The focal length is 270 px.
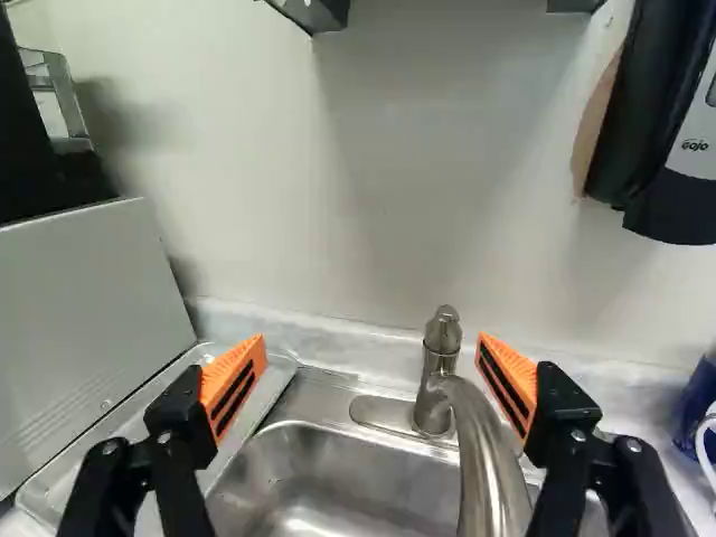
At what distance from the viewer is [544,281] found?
380 millimetres

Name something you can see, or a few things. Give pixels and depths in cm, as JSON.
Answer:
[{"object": "faucet", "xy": [474, 452], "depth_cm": 18.5}, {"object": "tray", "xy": [134, 425], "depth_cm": 41.1}]

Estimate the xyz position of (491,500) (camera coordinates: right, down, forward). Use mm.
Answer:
(76, 137, 164)

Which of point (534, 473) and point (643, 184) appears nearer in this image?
point (643, 184)

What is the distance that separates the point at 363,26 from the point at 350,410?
1.731 ft

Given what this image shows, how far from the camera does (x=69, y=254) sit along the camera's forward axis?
0.334 metres

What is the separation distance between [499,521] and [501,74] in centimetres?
40.6

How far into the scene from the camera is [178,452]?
0.322ft

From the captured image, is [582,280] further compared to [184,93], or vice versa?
[184,93]

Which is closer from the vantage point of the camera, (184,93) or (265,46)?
(265,46)

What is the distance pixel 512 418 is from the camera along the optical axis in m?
0.134

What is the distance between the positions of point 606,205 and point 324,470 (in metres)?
0.555

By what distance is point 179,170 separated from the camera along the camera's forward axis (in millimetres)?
456

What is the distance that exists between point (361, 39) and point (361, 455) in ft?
1.848

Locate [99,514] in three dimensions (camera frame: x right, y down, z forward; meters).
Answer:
(-0.084, 0.072, 0.078)

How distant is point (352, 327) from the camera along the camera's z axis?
0.492 m

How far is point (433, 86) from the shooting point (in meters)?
0.315

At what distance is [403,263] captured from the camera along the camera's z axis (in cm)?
42.5
